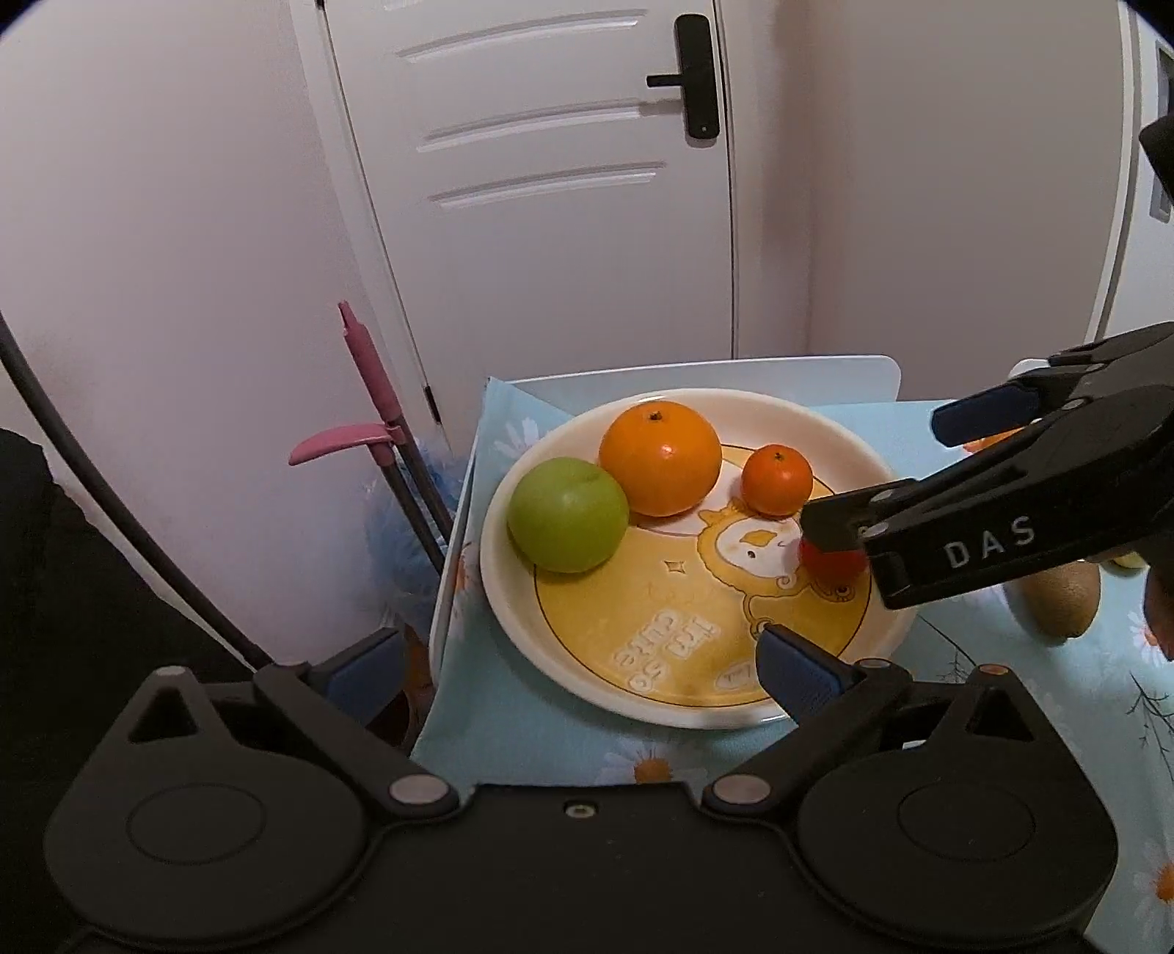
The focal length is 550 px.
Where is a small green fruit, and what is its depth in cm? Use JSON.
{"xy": [569, 508], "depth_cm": 23.1}
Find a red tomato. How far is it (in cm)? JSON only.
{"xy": [837, 568], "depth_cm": 22.1}
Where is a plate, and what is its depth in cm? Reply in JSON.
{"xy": [650, 637], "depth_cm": 23.1}
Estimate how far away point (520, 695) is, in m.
0.217
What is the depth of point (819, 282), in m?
1.078
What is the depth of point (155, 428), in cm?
52.1
